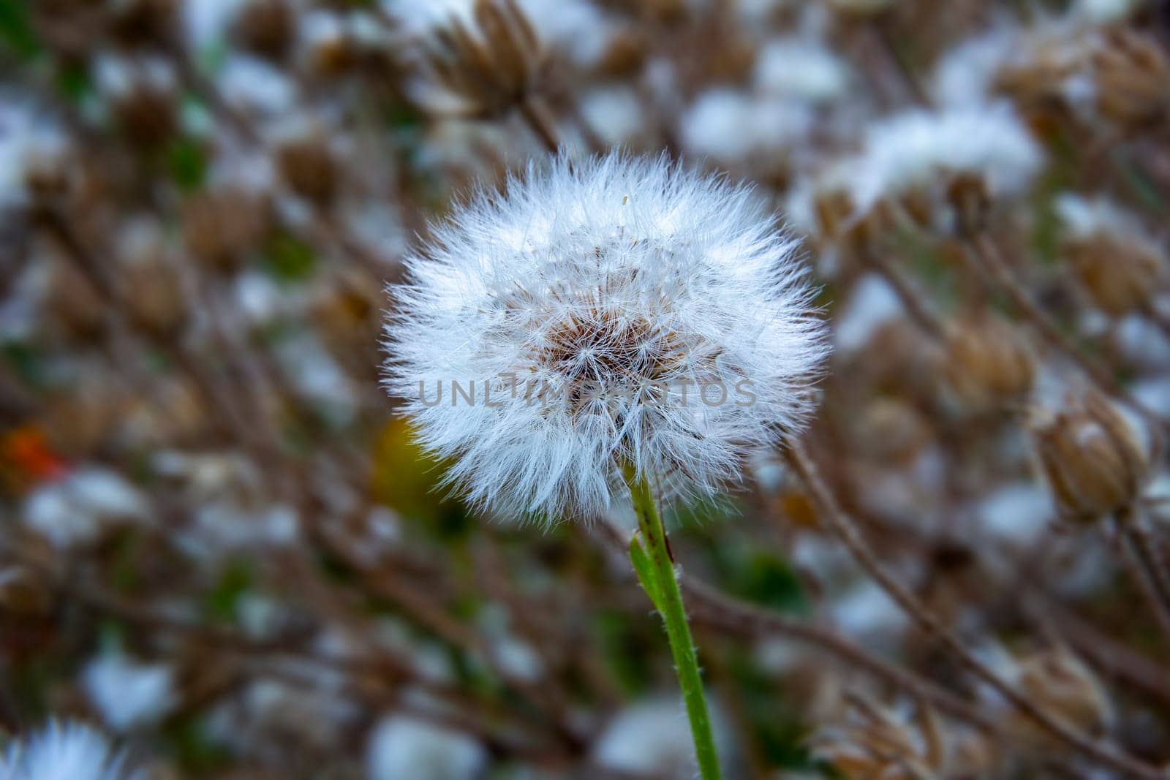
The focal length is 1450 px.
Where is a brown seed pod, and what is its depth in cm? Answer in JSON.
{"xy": [1089, 457], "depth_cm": 16.6}
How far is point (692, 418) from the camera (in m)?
0.142
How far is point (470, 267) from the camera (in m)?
0.152
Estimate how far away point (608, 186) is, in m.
0.156
